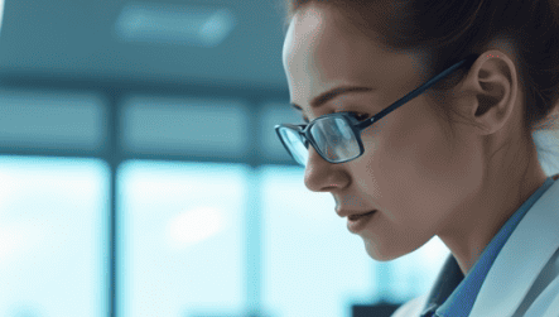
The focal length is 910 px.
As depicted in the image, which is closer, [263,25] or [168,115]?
[263,25]

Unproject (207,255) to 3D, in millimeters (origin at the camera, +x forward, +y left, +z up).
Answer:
(7115, 561, -762)

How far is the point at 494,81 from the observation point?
1101 millimetres

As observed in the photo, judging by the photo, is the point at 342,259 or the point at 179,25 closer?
the point at 179,25

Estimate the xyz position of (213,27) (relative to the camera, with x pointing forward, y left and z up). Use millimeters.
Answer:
(5845, 410, 819)

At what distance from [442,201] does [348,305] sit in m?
2.70

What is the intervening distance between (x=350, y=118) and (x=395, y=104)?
0.19ft

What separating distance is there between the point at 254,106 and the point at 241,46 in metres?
1.18

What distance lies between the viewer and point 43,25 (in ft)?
18.9

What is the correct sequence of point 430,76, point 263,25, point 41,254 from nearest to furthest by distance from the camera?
point 430,76, point 263,25, point 41,254

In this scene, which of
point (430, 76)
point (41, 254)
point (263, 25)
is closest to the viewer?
point (430, 76)

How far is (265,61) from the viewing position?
6.55 metres

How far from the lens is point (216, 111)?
7.26 metres

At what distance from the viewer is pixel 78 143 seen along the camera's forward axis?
7.01 meters

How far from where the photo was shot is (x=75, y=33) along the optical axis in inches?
232

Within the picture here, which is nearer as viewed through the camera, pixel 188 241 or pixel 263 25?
pixel 263 25

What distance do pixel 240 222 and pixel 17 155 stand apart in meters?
1.75

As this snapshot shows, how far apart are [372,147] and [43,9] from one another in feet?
15.4

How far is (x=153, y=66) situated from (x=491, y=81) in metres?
5.70

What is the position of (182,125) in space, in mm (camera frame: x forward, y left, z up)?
(7221, 758, 251)

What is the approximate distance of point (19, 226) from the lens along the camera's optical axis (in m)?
6.78

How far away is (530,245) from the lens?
1.08m

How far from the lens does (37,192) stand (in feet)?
22.7
